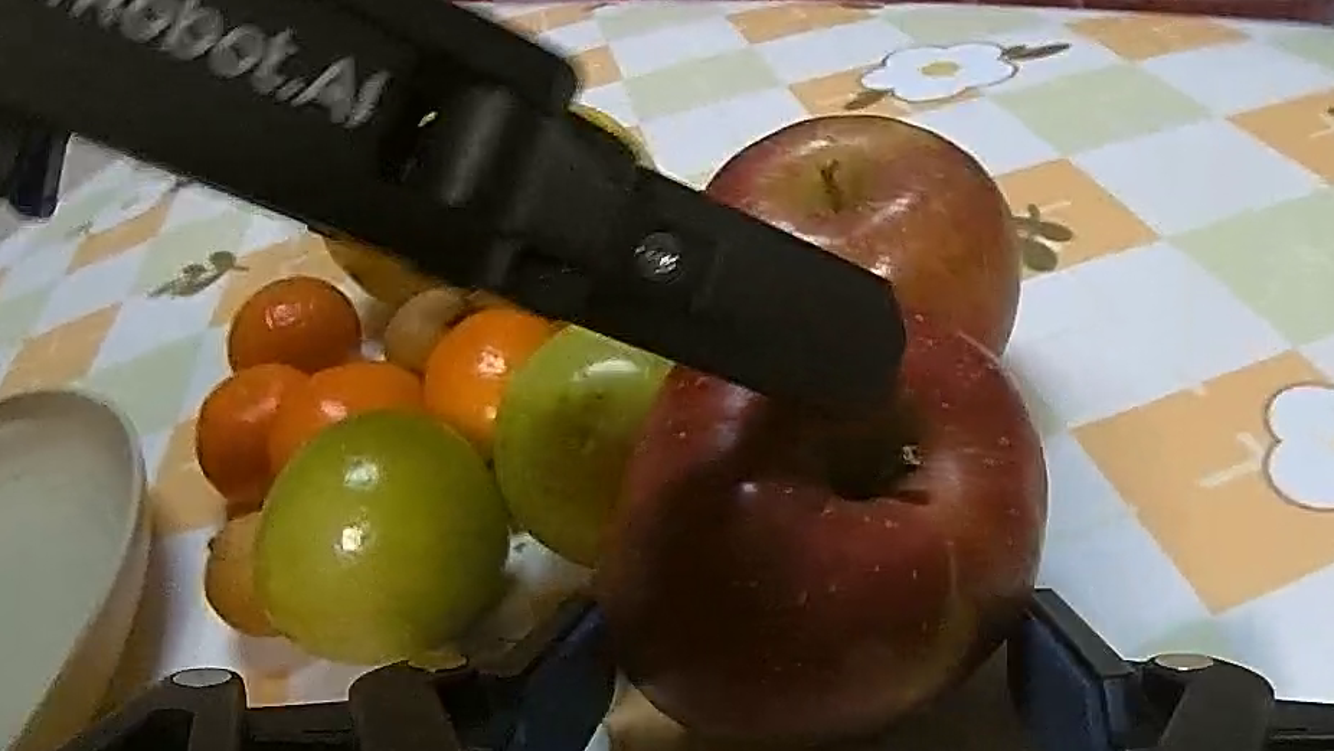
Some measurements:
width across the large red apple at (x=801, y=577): 39 mm
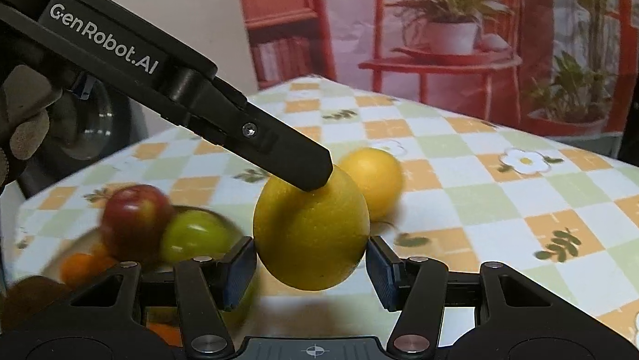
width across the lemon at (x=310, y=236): 45 mm
